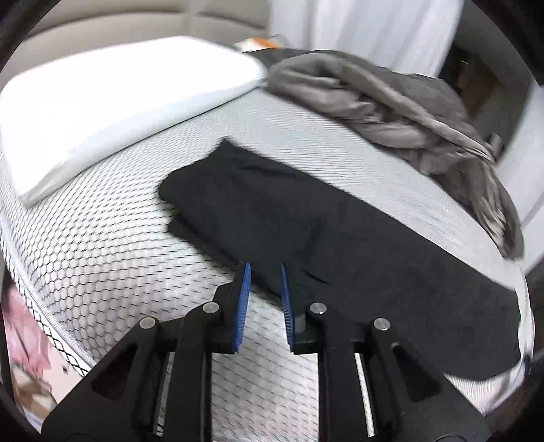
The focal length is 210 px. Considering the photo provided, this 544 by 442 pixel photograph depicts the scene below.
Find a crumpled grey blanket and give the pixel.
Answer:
[391, 109]

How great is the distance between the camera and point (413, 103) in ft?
1.44

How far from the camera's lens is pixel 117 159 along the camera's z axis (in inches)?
9.29

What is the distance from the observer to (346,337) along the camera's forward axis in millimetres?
61

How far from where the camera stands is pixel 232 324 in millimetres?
74

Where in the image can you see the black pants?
[306,221]

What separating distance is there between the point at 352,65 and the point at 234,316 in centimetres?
65.3

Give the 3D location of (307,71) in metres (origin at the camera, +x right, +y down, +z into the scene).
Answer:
(0.111, -0.420, 0.481)

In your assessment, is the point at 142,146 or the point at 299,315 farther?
the point at 142,146

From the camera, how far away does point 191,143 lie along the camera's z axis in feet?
1.03

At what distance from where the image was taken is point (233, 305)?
8.3 centimetres

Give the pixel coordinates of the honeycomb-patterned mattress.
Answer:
[102,238]

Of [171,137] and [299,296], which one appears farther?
[171,137]

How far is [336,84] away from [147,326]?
0.61m

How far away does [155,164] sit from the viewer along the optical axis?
25.8 centimetres

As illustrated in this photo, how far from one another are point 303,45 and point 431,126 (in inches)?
49.33

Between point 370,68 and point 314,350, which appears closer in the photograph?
point 314,350

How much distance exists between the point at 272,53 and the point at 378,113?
0.56 metres

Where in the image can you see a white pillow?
[119,102]

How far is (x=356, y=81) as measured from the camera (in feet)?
1.50

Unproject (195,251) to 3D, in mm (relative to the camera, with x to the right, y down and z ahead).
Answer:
(-72, 31, 199)
